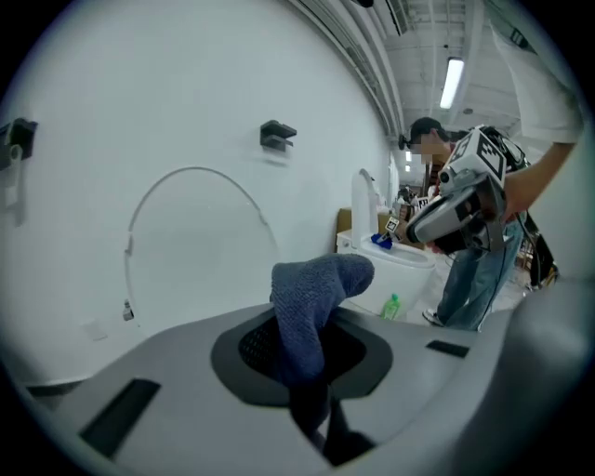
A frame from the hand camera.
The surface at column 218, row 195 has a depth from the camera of 10.8 inches.
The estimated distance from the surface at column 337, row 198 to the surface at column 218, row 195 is 47.6 inches.
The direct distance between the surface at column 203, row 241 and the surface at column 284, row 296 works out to 10.4 inches.
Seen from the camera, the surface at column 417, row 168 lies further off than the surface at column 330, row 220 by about 112.2 inches.
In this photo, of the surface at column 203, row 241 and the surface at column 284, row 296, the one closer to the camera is the surface at column 284, row 296.
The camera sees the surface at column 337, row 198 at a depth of 51.5 inches.
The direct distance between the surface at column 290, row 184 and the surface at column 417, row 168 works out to 243.5 inches.
